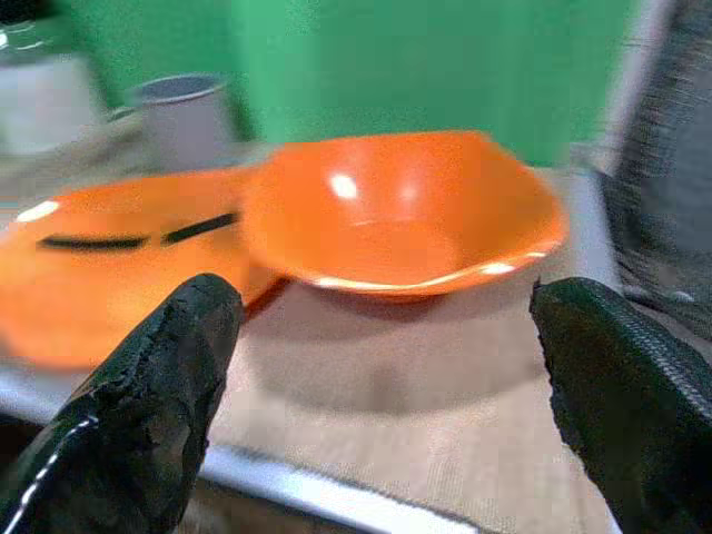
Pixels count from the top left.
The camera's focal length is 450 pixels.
How far is the spot at (419,231) beyond the spot at (540,513) as seen from the camera? Tell me briefly.
5.6 in farther.
Pick the farther one: the spot at (97,330) or the spot at (407,215). Tell me briefly.
The spot at (407,215) sits farther back.
If I'm looking through this camera, how far away is the spot at (137,495)? Tell me briefly.
2.4 in, roughly.
What is the depth value of the spot at (698,43)? Tell me briefly.
Estimated at 15.7 in.
Give me the depth of the spot at (524,177). Tell me briefly.
10.3 in or so.
